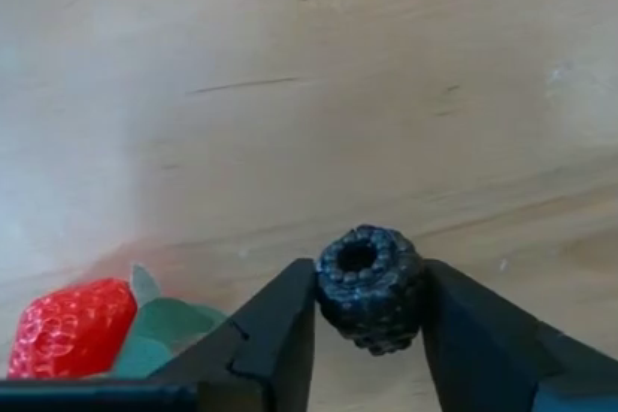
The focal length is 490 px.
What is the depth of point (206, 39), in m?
0.106
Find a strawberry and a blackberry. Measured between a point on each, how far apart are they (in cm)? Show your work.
Strawberry: at (72, 329), depth: about 9.6 cm
Blackberry: at (369, 290), depth: about 9.3 cm
Gap in the image plane: about 6.0 cm
Depth gap = 9.6 - 9.3 = 0.3 cm
Distance = sqrt(gap in the image plane^2 + depth gap^2) = sqrt(6.0^2 + 0.3^2) = 6.0 cm
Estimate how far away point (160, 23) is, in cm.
10.5
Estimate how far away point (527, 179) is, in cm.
11.0
